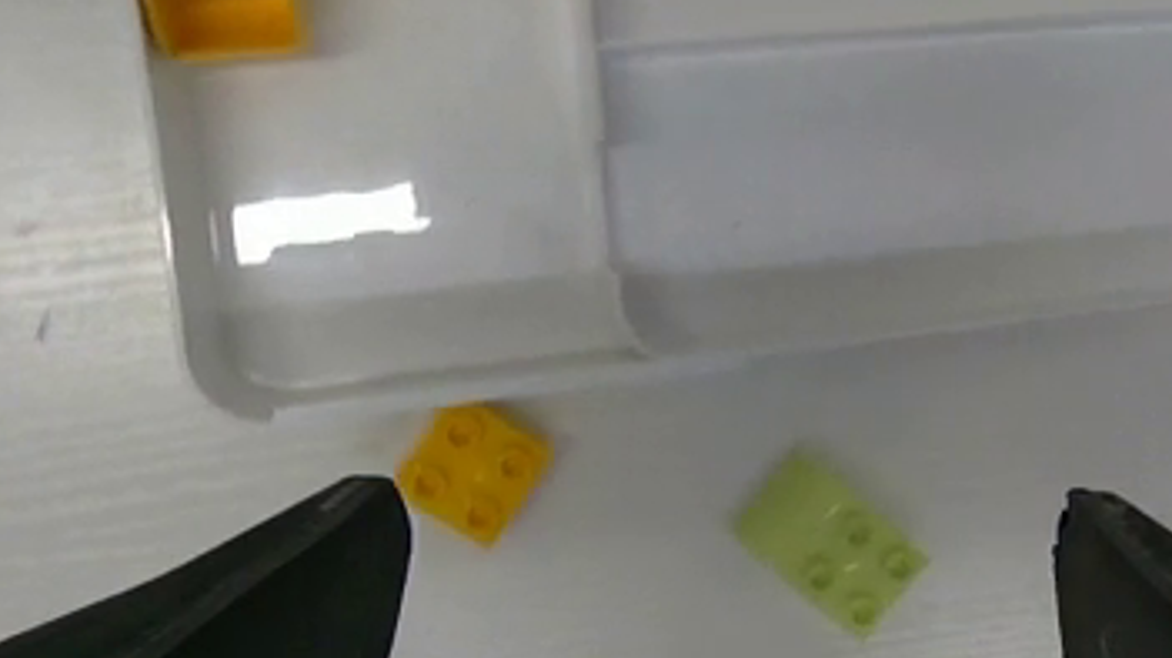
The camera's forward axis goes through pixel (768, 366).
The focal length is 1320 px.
Input: Write the position of the legos relative to the camera as x, y, z, in centimeters, using the axes x right, y down, z forward.
Output: (1.6, 4.8, 36.8)
